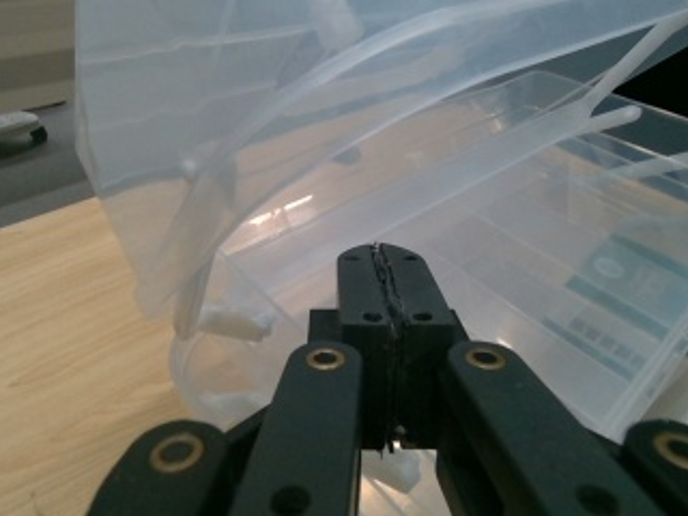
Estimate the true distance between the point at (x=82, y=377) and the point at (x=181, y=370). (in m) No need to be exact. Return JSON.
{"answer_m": 0.06}
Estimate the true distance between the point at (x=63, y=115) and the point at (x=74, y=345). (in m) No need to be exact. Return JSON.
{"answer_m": 1.87}
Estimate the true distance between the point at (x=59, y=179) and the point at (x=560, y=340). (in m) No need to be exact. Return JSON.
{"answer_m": 1.63}
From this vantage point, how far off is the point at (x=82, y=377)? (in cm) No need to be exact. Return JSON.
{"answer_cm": 30}
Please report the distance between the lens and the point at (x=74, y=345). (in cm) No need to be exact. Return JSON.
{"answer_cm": 32}
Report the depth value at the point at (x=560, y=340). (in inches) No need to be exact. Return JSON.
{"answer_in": 12}
